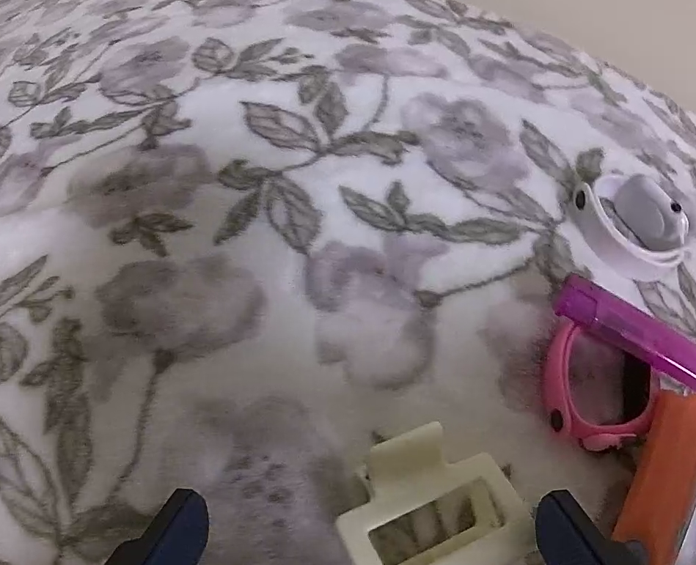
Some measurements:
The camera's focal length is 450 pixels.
- far object the spot at (532, 459) vs the floral blanket at (114, 280): The floral blanket at (114, 280)
- far object the spot at (584, 385) vs the spot at (258, 497): The spot at (584, 385)
- far object the spot at (555, 163) vs the spot at (475, 374): The spot at (555, 163)
- distance from camera to the spot at (521, 454): 141 mm
- measured depth of the spot at (152, 367): 148 mm
